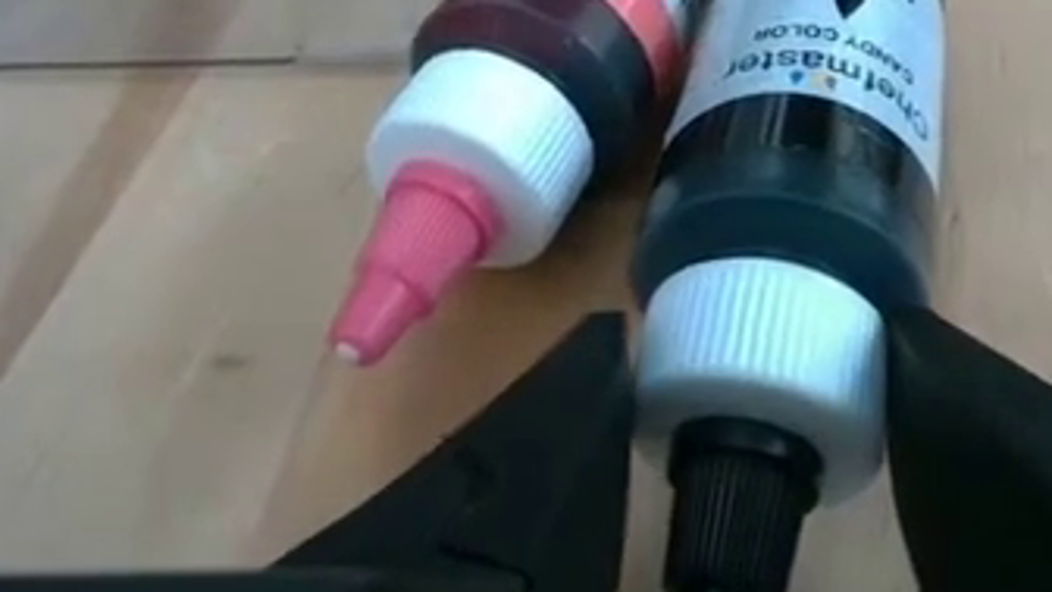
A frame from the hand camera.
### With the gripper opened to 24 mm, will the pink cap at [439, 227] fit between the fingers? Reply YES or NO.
YES.

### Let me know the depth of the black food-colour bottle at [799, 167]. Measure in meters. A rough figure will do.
0.11 m.

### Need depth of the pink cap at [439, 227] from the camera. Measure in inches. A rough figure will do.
5 in.

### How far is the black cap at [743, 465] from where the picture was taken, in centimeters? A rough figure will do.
9 cm.

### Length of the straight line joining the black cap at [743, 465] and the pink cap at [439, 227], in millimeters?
50 mm.

